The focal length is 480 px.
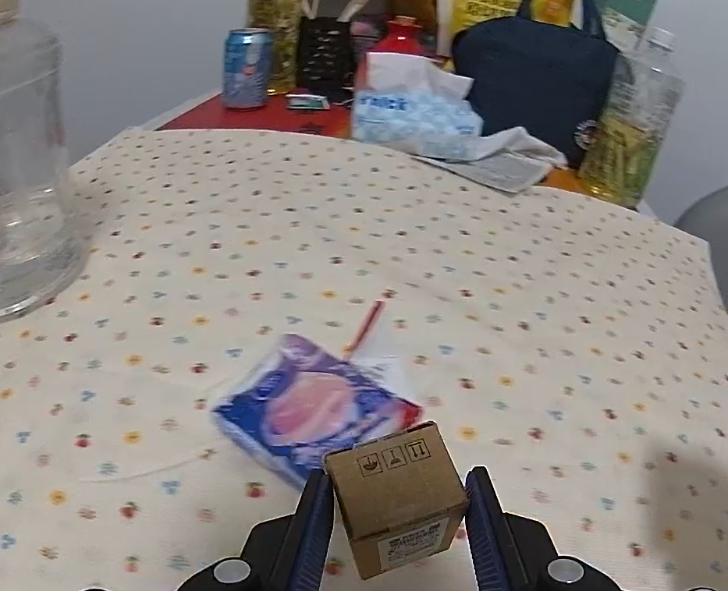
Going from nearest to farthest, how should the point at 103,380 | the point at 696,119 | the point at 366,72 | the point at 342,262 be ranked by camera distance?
the point at 103,380, the point at 342,262, the point at 366,72, the point at 696,119

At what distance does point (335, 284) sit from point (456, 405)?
4.50 inches

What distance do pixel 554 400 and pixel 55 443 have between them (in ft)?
0.856

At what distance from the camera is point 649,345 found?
0.988 ft

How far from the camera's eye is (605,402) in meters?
0.249

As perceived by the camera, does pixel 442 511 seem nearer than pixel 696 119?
Yes

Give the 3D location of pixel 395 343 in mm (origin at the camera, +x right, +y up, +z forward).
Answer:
(18, -27, 268)

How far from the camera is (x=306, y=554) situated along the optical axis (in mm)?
81

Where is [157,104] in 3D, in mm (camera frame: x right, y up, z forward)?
(-469, 446, 961)

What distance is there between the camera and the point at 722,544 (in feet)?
0.567

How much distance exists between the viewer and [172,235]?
0.335 m

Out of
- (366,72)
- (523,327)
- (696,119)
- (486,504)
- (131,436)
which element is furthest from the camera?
(696,119)

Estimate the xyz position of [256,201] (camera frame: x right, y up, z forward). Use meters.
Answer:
(-0.089, 0.079, 0.386)

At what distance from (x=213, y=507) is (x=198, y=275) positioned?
16.5cm

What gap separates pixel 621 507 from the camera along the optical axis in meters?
0.192

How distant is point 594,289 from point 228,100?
52.3 centimetres

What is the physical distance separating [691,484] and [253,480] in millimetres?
231

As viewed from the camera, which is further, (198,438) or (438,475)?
(198,438)

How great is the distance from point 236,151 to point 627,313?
1.323 feet

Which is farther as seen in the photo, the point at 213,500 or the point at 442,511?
the point at 213,500

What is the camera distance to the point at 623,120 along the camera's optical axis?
47.2 centimetres

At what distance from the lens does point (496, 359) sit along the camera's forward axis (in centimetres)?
26.7

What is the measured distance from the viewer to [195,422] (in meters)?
0.209
